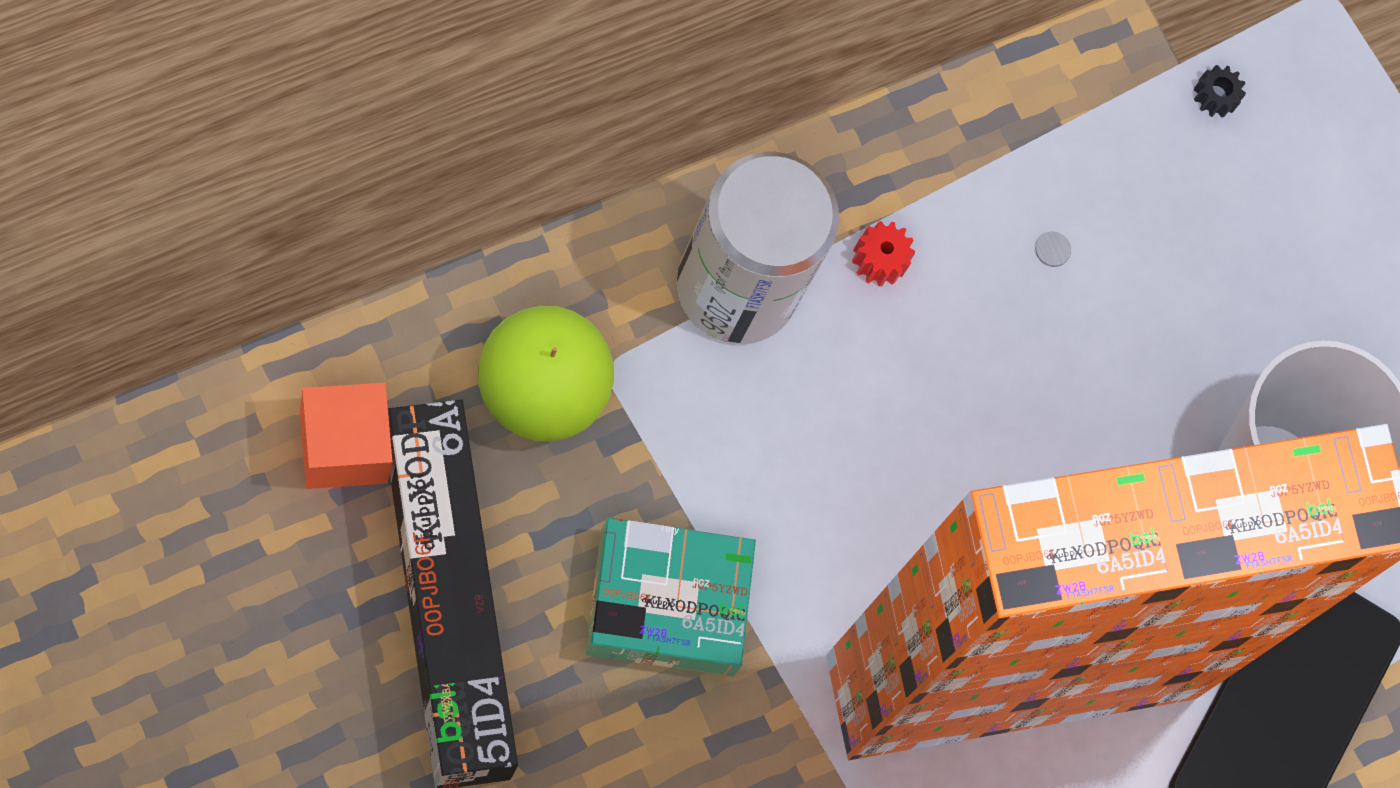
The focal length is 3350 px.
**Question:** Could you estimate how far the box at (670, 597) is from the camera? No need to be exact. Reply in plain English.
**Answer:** Depth: 1.7 m.

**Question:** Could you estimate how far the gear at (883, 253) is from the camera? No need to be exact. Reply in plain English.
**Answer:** Depth: 1.8 m.

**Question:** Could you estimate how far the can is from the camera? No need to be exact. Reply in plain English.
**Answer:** Depth: 1.7 m.

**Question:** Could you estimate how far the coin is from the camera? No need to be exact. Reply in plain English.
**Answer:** Depth: 1.8 m.

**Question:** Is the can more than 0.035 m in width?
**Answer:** Yes.

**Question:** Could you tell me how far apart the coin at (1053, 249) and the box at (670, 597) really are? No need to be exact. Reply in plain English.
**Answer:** About 0.3 m, straight-line.

